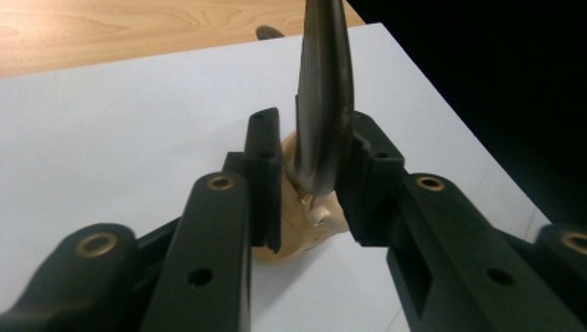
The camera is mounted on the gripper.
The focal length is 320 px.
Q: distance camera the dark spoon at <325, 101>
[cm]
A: 8.2 centimeters
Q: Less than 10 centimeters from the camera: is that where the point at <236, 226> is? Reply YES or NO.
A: YES
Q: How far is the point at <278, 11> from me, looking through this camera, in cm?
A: 45.1 centimeters
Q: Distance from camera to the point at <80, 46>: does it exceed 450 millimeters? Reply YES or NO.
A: NO
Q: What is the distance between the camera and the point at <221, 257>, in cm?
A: 5.7 centimeters
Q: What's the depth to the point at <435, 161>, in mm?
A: 426 millimeters
